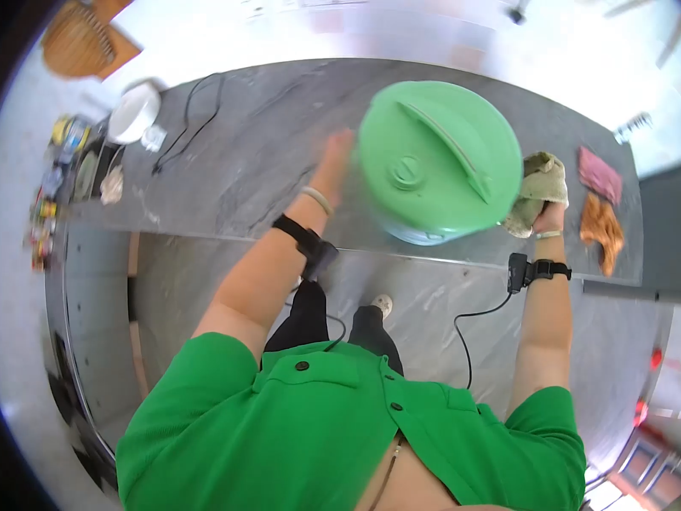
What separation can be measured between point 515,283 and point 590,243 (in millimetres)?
511

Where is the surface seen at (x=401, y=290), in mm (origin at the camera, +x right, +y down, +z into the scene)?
(335, 193, 1420)

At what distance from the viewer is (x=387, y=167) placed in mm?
355

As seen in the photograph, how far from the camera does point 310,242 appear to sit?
37.6cm

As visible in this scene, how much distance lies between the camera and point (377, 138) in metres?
0.358

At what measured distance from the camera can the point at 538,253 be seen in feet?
1.195

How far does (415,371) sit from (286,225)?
4.418 feet

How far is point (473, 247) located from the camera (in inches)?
23.07

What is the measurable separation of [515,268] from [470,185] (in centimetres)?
17.2

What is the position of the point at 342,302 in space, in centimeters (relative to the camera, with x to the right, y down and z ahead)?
(0.9, 26.4, 147.9)

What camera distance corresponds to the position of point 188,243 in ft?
5.438

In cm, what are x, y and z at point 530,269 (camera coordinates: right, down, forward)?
(32.5, 2.3, 36.5)

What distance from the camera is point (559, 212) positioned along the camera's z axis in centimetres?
33.9

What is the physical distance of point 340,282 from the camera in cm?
146.9

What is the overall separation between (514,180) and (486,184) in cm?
6.2

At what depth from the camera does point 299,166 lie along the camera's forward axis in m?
0.675

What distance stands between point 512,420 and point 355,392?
0.201m
